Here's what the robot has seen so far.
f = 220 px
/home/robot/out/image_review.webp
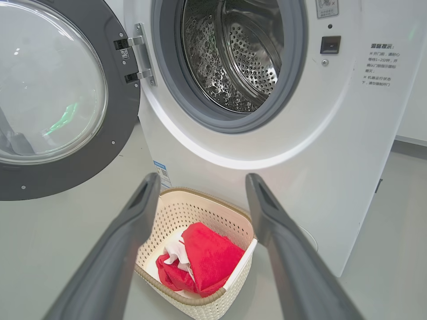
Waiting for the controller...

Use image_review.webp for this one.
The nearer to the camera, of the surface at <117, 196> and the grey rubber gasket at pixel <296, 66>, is the grey rubber gasket at pixel <296, 66>.
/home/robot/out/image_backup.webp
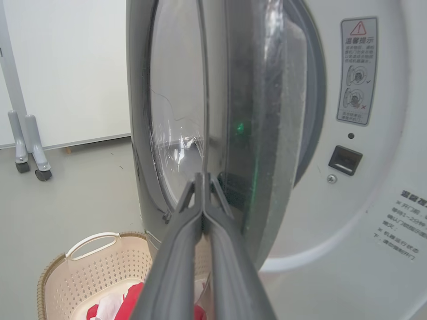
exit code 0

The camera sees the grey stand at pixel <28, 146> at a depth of 871 mm.
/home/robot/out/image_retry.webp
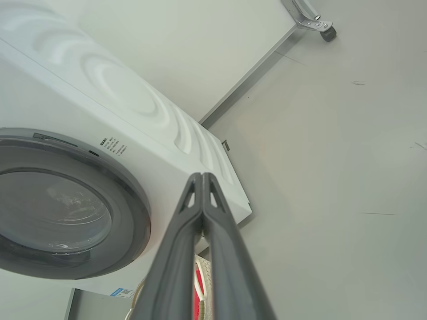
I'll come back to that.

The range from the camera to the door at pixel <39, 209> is 463 mm.
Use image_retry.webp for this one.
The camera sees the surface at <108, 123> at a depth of 379 mm.
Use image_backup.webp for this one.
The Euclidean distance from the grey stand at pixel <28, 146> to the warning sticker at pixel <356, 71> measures 1154 mm.
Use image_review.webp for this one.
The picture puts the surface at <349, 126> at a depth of 285 mm.
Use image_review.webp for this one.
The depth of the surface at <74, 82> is 379 mm.
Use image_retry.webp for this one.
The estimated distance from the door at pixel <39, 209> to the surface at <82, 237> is 122 mm.
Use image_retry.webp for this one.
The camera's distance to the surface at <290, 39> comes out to 974 mm.
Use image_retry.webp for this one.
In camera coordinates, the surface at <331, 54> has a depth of 713 mm.
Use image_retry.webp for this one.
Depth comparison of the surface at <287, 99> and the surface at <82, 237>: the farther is the surface at <287, 99>.
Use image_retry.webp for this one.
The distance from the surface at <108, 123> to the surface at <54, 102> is 90 mm.
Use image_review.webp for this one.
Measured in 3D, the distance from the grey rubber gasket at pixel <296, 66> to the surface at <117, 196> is 696 mm.
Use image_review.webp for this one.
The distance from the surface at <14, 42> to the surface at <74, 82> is 99 mm.
